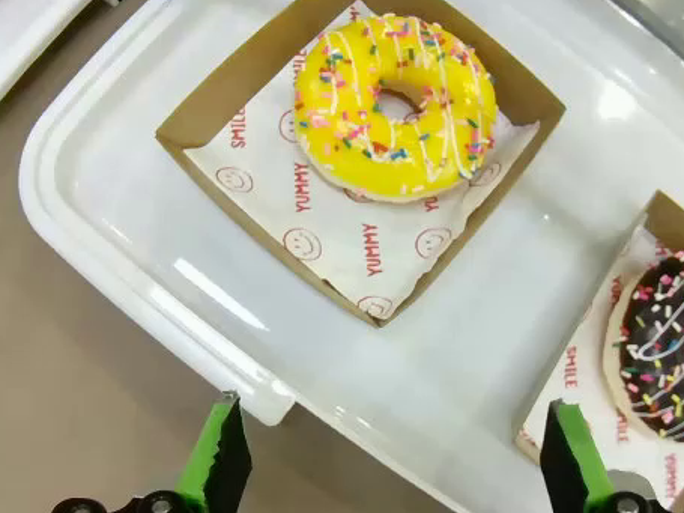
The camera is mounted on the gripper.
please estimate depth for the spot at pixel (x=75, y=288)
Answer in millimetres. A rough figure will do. 248 mm.
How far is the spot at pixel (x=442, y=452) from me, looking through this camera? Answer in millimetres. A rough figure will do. 234 mm or so.
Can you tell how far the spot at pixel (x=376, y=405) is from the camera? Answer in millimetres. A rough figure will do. I'd say 236 mm.
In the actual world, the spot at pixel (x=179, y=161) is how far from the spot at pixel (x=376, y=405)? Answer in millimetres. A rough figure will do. 138 mm or so.
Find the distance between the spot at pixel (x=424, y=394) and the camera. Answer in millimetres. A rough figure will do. It's roughly 240 mm from the lens.
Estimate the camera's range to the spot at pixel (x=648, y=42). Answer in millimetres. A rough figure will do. Estimated at 281 mm.
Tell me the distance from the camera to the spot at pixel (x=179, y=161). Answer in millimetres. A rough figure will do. Looks like 229 mm.
